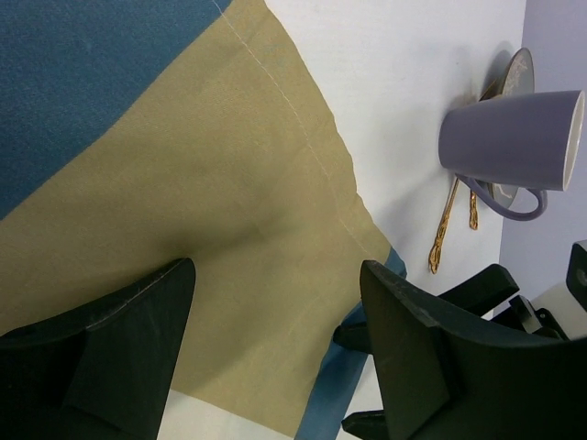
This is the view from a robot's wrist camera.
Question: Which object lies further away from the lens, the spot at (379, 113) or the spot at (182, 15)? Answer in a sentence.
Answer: I think the spot at (379, 113).

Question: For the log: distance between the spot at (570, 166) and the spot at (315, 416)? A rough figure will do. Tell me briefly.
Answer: Approximately 29 cm.

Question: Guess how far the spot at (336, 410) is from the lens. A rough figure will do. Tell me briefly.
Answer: Looks like 27 cm.

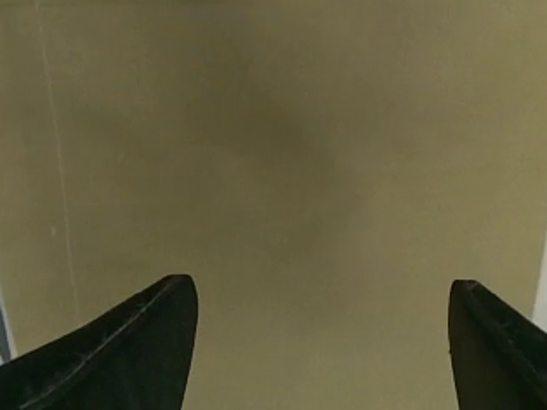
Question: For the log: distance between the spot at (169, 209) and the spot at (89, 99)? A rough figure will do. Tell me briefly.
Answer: Approximately 4 cm.

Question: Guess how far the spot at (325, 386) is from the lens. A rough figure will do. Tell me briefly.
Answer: Looks like 23 cm.

